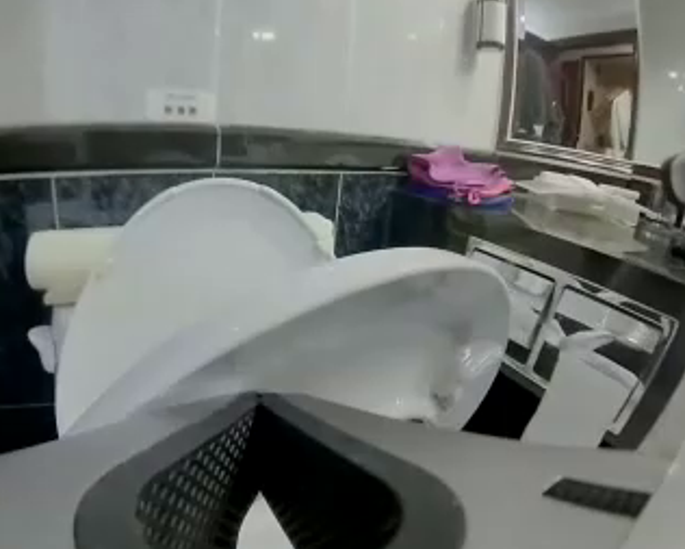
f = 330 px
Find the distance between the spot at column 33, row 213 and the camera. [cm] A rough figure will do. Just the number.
31
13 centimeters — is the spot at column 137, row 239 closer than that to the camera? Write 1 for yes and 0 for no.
0
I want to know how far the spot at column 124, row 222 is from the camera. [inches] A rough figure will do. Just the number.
16
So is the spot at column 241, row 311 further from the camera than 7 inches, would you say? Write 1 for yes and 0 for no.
0
